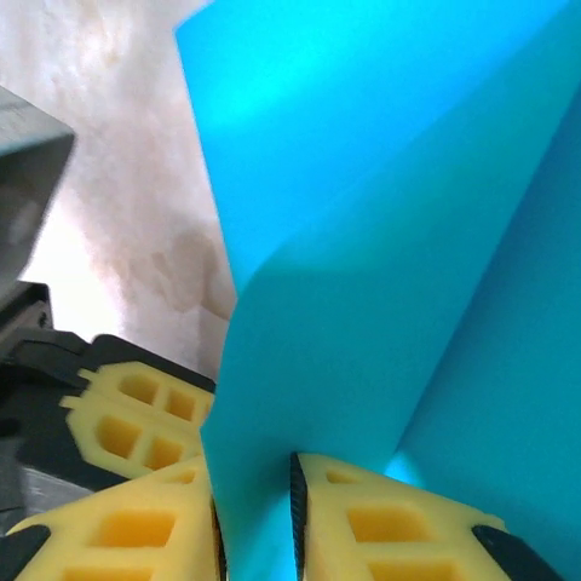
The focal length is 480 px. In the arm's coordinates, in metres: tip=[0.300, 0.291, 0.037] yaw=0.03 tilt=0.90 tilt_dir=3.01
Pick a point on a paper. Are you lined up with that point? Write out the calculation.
Paper: at (375, 133)
Where the gripper would land, going straight down: (351, 426)
Offset right in the image ≈ 0.002 m
Offset up in the image ≈ 0.064 m
Image right, in the arm's axes = (cos(yaw), sin(yaw)) = (cos(0.03), sin(0.03)) = (1.000, 0.030)
Image up, in the arm's axes = (-sin(yaw), cos(yaw)) = (-0.030, 1.000)
Move = offset right × image right + offset up × image up = 0.002 × (1.000, 0.030) + 0.064 × (-0.030, 1.000) = (0.000, 0.064) m
Goal = tip + move = (0.300, 0.291) + (0.000, 0.064) = (0.300, 0.355) m
Length of the move = √(0.000² + 0.064²) = 0.064 m
Lined up (within 0.02 m)? 0.064 ≥ 0.02, so no
